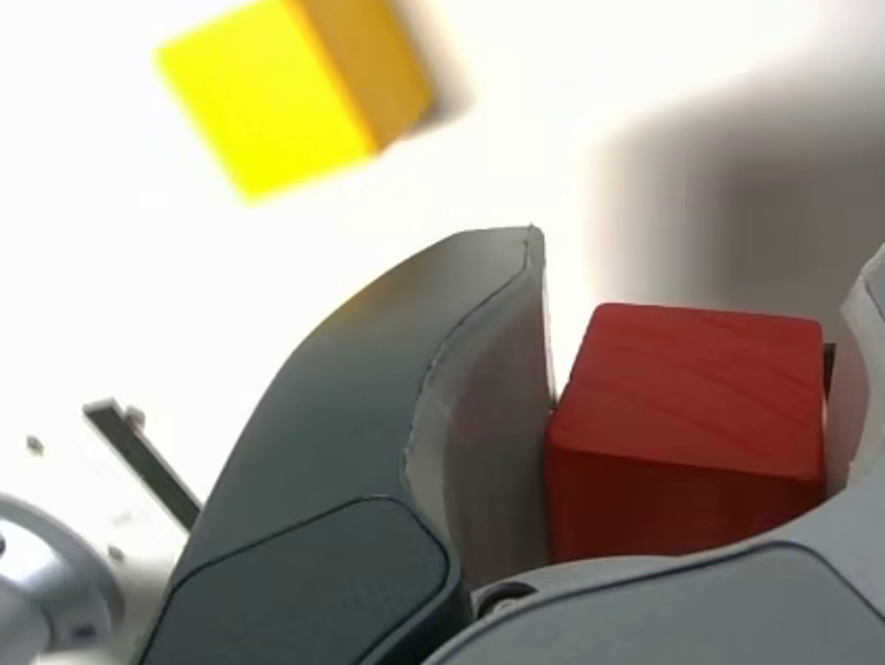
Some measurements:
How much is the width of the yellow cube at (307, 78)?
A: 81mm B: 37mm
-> B
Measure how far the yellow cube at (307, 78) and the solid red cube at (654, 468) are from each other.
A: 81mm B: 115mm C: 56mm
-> B
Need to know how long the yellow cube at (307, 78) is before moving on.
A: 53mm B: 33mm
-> A
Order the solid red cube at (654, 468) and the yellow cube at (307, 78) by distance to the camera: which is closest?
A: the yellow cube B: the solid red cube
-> B
